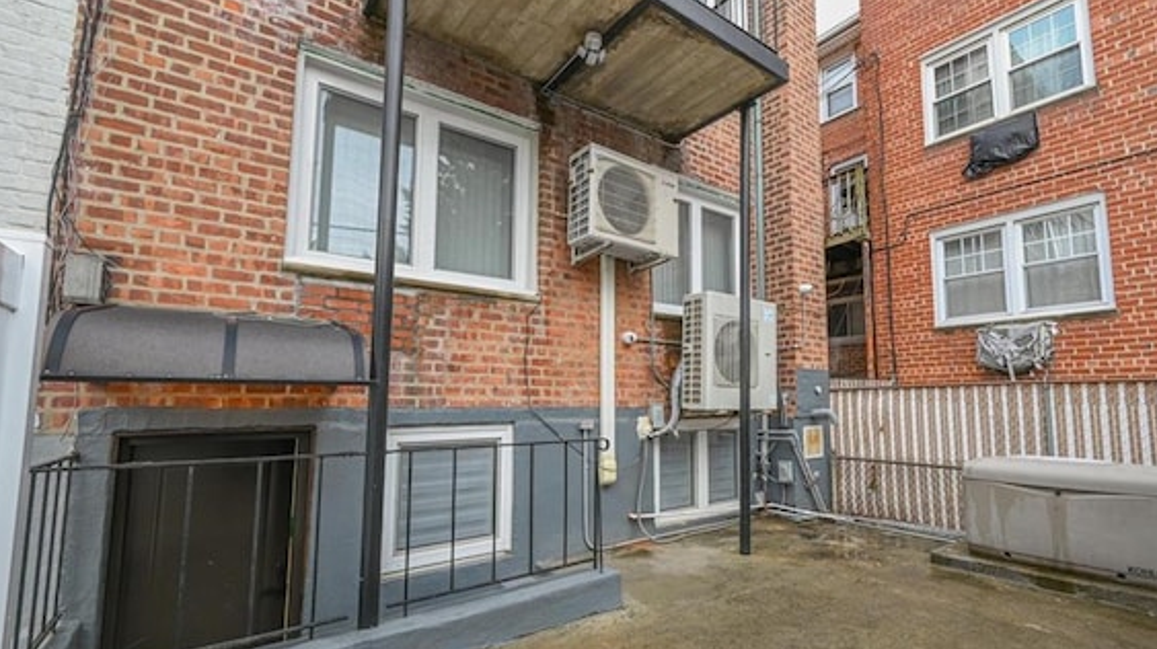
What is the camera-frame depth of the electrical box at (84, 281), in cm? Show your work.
Edge pixels: (84, 250), (84, 305)
Physical size across the view ≈ 26.4 cm
Size in pixels = 305 − 250 = 55 px
Focal length ≈ 550 px
Depth = focal length × physical size ÷ size in pixels = 550 × 26.4 ÷ 55 = 264.0 cm
